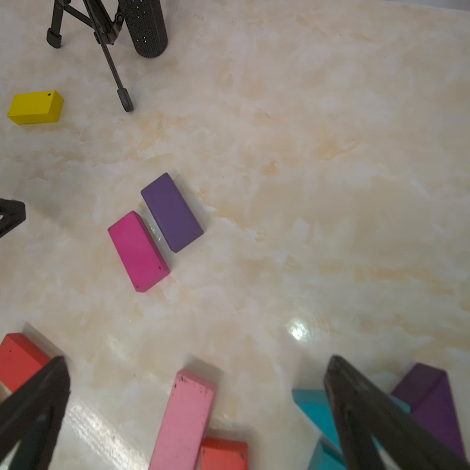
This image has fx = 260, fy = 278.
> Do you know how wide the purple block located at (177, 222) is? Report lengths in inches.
1.1
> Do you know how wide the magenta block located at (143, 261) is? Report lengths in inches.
1.2
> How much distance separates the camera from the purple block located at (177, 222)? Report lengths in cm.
21.7
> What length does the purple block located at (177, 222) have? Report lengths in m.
0.062
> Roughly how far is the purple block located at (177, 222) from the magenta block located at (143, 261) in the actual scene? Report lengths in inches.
1.6
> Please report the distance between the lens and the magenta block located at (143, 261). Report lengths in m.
0.214
